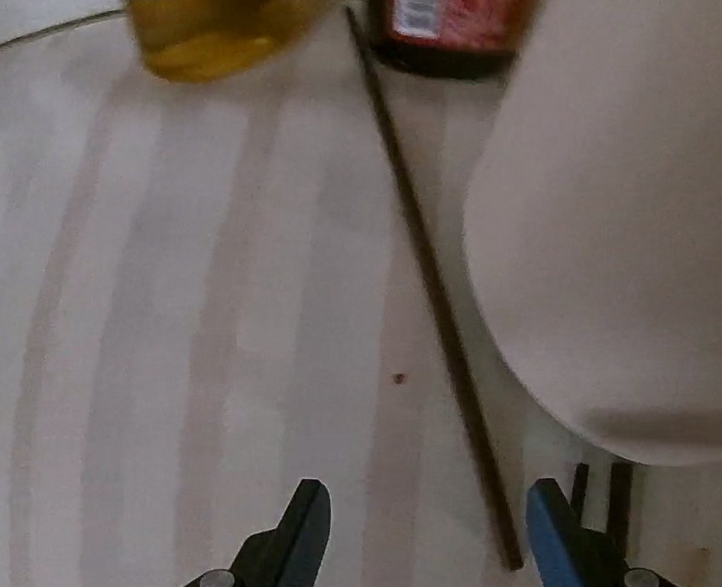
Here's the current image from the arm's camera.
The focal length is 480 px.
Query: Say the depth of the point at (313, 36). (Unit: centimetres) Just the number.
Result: 20.0
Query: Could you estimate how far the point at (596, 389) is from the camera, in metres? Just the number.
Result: 0.108
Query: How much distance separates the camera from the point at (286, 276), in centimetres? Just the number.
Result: 15.8
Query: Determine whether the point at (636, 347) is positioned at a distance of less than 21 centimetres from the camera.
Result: yes
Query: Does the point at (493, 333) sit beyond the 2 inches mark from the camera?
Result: yes
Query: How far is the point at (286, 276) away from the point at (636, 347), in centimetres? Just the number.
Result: 11.0
